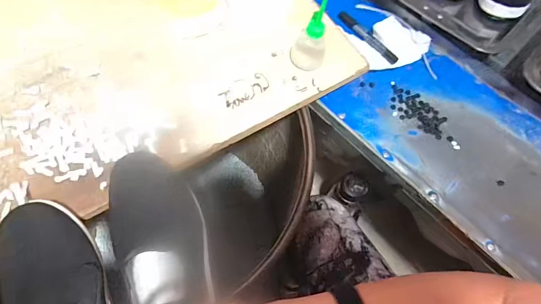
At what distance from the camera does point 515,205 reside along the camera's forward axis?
1.612 feet

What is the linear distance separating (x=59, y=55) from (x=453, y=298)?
540mm

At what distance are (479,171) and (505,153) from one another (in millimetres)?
65

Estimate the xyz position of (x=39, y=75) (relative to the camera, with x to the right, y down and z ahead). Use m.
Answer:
(-0.311, -0.104, 0.449)

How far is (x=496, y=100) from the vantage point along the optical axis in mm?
571

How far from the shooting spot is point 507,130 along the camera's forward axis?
554mm

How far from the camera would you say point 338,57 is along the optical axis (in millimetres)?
521

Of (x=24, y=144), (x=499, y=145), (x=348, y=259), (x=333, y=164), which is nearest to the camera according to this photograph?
(x=24, y=144)

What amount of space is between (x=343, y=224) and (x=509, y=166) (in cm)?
26.5

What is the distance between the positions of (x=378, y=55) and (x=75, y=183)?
0.499 m

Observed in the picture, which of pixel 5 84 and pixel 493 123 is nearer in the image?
pixel 5 84

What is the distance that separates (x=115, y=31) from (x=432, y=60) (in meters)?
0.512

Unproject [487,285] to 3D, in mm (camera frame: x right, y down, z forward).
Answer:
(169, 104, 274)

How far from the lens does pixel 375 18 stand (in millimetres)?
624

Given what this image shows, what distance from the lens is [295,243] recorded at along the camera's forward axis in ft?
1.764

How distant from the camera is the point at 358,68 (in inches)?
20.41

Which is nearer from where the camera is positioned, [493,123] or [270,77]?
[270,77]

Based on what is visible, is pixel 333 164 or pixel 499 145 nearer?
pixel 499 145

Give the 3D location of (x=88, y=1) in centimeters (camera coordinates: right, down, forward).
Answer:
(-27.8, -23.0, 51.2)

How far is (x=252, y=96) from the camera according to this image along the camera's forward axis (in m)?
0.473

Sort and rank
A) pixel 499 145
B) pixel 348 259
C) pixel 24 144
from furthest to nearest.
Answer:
pixel 499 145 → pixel 348 259 → pixel 24 144

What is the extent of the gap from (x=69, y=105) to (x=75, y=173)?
98 millimetres

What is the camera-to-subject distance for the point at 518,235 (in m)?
0.468
